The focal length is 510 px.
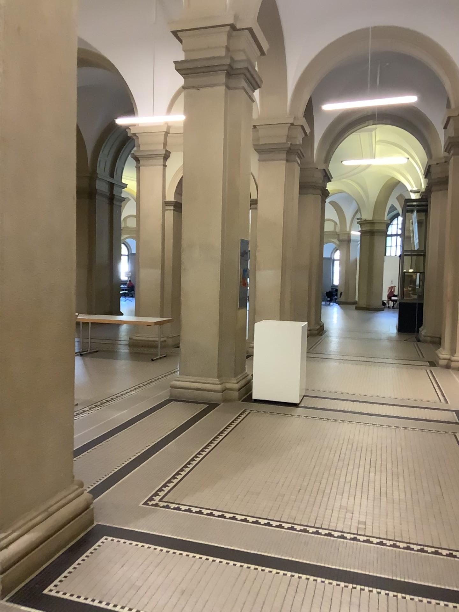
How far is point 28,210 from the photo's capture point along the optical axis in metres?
2.63

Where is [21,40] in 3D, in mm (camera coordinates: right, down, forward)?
(-1039, -1298, 2549)

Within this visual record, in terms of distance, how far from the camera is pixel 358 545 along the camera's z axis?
299cm

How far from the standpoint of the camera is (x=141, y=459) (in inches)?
165

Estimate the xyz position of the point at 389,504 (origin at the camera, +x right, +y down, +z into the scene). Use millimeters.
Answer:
(1124, 1431, 3543)

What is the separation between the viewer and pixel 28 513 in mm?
2682

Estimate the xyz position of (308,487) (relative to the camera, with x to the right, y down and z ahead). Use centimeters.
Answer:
(59, 140, 378)

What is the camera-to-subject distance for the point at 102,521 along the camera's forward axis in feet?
10.5

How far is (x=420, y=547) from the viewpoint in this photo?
2.98 meters

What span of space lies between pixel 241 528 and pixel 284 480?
809 mm

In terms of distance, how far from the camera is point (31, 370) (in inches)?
106

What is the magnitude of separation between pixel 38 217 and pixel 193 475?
2299 mm

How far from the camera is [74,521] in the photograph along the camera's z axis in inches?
118

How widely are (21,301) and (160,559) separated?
1.59 meters

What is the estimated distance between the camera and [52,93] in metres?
2.77
